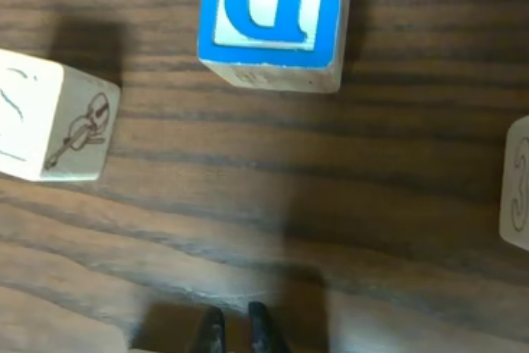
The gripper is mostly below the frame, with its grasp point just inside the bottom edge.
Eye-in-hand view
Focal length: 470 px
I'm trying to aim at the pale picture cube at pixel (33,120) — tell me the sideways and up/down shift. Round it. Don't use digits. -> Left: five centimetres / up: four centimetres
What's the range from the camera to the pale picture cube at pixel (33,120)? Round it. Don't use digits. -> Twelve centimetres
